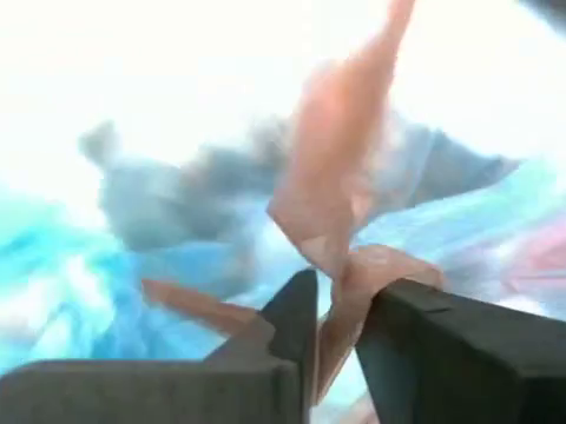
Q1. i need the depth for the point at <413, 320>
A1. ~67 mm

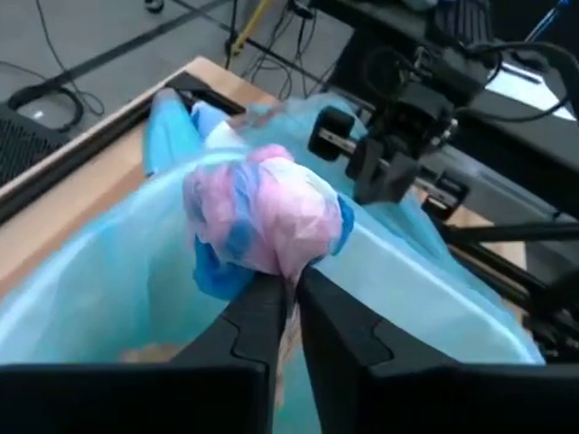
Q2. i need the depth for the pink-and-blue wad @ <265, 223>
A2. ~103 mm

